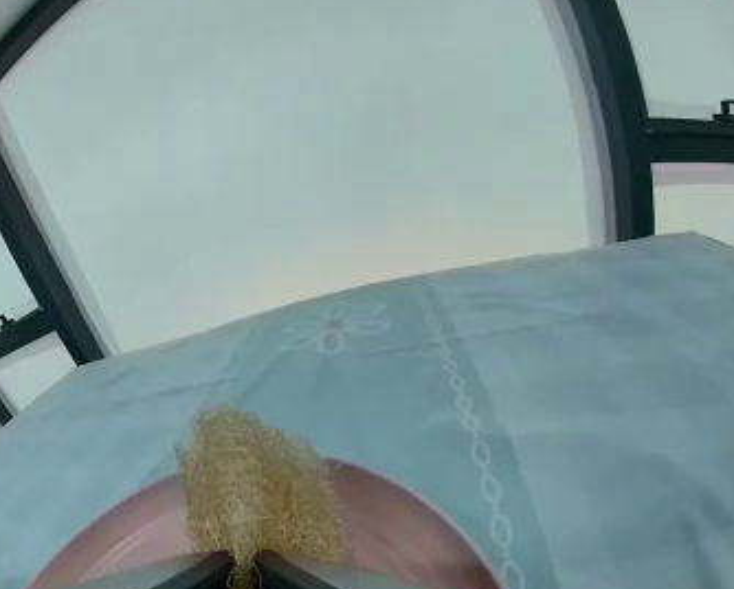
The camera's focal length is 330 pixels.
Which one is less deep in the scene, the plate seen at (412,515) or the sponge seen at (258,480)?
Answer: It's the sponge.
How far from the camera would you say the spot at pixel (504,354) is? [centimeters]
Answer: The camera is 31.4 cm from the spot at pixel (504,354).
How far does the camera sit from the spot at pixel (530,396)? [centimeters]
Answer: 25.1 cm or so.
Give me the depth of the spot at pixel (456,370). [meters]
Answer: It's about 0.303 m away.
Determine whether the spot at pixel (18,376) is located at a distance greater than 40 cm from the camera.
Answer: Yes
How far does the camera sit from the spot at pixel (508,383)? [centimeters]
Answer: Close to 27.1 cm.
